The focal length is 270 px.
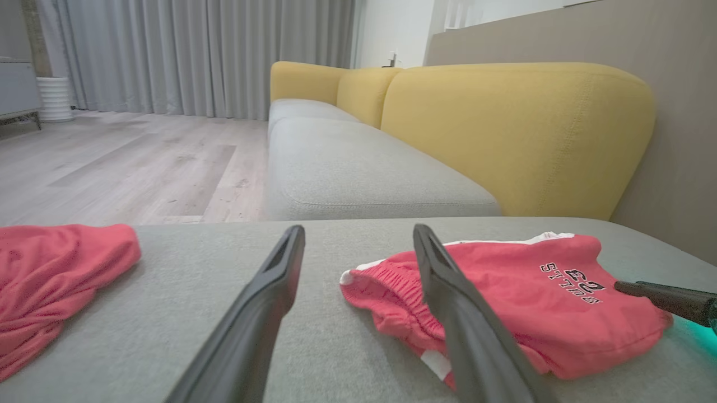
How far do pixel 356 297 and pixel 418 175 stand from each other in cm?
51.6

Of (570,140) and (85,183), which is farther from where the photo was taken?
(85,183)

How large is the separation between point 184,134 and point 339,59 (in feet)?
6.766

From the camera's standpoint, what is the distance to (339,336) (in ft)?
0.662

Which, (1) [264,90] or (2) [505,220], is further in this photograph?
(1) [264,90]

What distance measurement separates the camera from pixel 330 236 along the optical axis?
0.343 metres

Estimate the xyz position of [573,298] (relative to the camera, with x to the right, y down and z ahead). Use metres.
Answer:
(0.196, 0.078, 0.242)

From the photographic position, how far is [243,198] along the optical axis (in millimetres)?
1304

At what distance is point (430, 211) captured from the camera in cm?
60.2

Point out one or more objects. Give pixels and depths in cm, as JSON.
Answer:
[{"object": "shorts", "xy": [504, 291], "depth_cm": 23.7}]

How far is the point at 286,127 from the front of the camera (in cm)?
117.0

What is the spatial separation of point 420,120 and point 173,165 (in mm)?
1431

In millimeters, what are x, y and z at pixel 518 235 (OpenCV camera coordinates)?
(236, 33, 397)

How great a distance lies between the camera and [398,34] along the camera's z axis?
6.807ft

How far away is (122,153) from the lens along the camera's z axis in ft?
5.556

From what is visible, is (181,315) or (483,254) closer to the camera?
(181,315)

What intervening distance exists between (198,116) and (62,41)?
1411mm

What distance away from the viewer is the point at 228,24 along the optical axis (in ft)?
9.513
